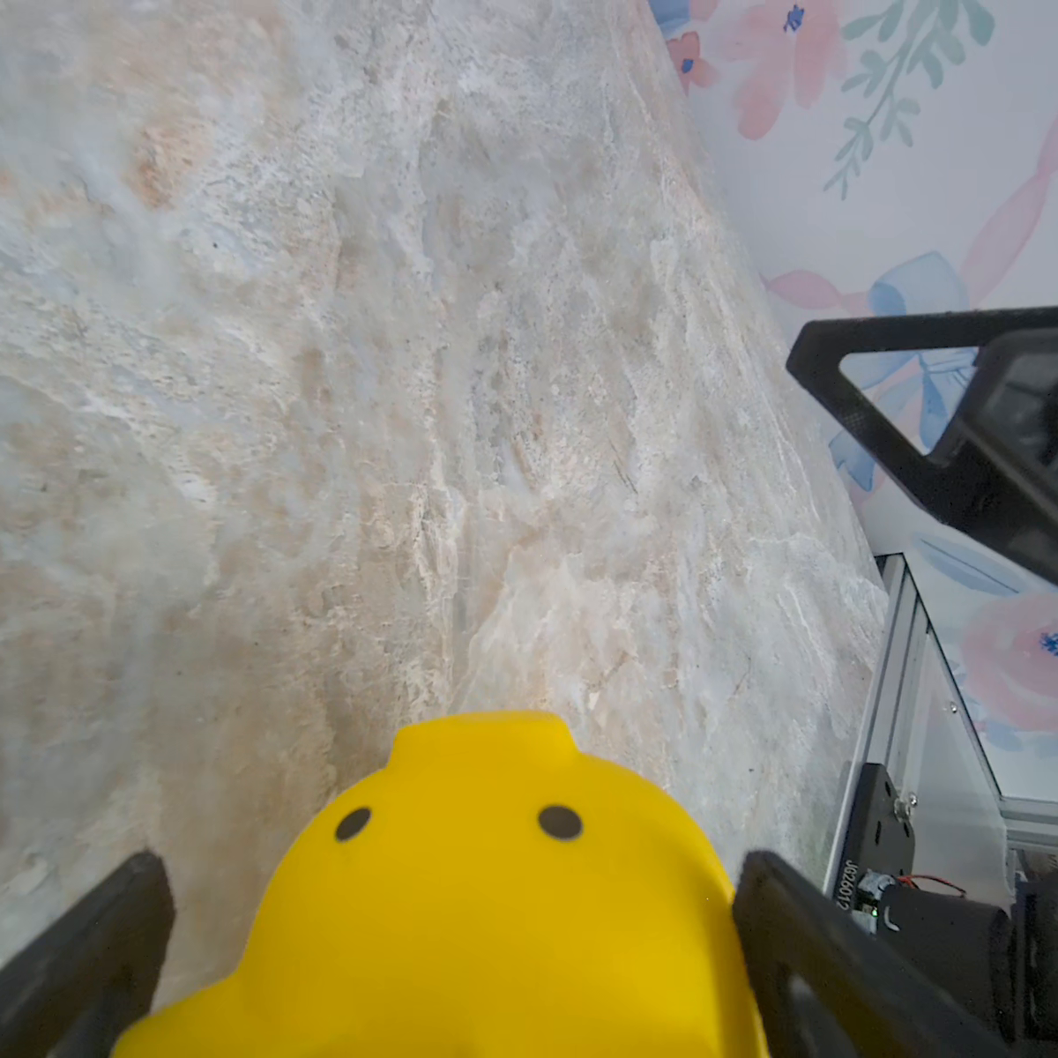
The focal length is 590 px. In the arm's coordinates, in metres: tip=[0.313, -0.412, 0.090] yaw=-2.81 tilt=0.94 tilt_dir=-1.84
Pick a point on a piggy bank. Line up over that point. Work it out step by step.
Piggy bank: at (492, 915)
Where the gripper would land: (457, 874)
Gap right in the picture ≈ -0.003 m
Gap up in the picture ≈ -0.002 m
Picture right, in the arm's axes = (cos(yaw), sin(yaw)) = (cos(-2.81), sin(-2.81)) = (-0.946, -0.326)
Picture up, in the arm's axes = (-sin(yaw), cos(yaw)) = (0.326, -0.946)
Move = gap right · picture right + gap up · picture up = -0.003 · (-0.946, -0.326) + (-0.002) · (0.326, -0.946) = (0.002, 0.003) m
Goal = tip + move = (0.313, -0.412) + (0.002, 0.003) = (0.315, -0.409) m
Distance to move = √(0.002² + 0.003²) = 0.004 m
Lined up before the move (within 0.02 m)? 0.004 < 0.02, so yes
